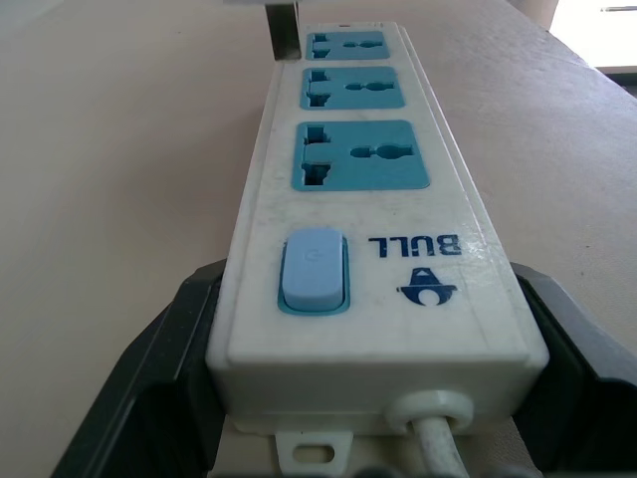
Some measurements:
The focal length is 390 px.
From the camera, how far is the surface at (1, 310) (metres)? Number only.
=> 0.108
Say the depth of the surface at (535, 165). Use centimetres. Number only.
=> 15.5
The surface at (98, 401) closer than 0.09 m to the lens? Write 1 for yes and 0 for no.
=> 1
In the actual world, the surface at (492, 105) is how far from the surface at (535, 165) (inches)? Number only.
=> 2.0
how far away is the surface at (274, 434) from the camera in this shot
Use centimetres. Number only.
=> 8.1
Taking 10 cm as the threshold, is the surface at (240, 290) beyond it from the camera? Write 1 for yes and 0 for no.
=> 0
